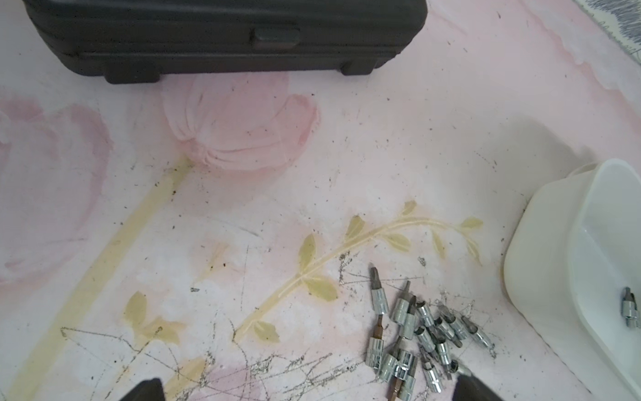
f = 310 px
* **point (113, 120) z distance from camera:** 0.19 metres
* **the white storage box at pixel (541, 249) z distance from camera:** 0.27 metres
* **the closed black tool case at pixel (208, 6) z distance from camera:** 0.16 metres
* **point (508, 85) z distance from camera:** 0.35 metres
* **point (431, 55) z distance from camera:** 0.31 metres
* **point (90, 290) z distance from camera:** 0.17 metres
